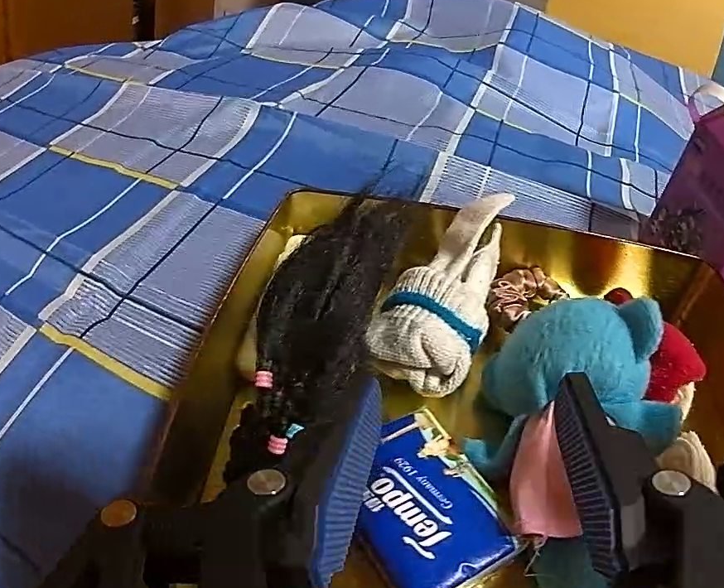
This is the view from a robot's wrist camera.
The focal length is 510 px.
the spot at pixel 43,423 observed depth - 21.7 cm.
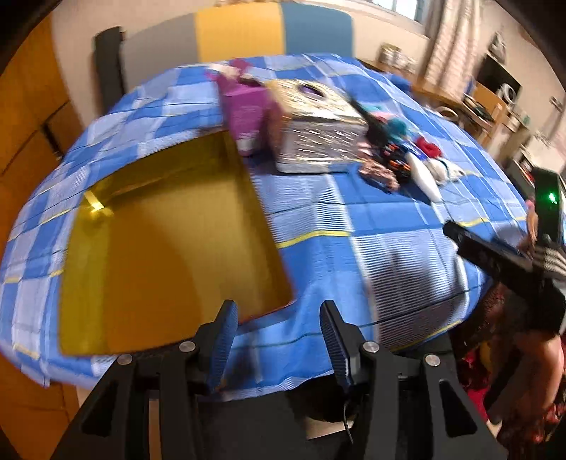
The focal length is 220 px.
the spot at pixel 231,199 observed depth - 29.3 cm.
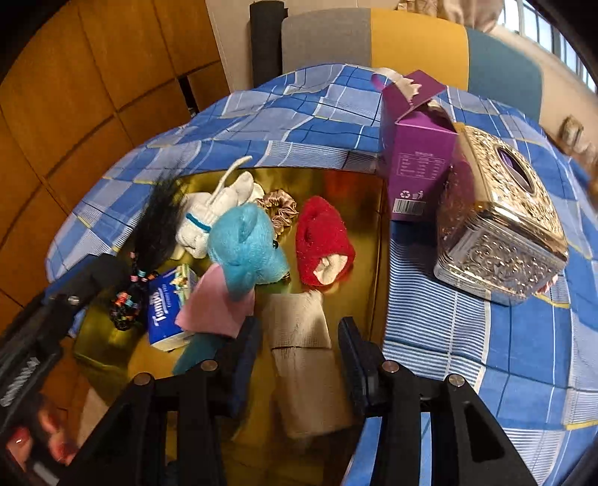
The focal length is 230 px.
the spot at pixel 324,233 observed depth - 19.0 cm.
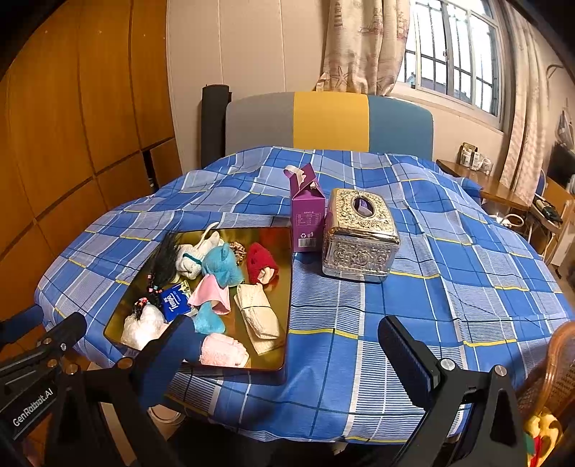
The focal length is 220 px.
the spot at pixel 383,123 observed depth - 90.6 cm.
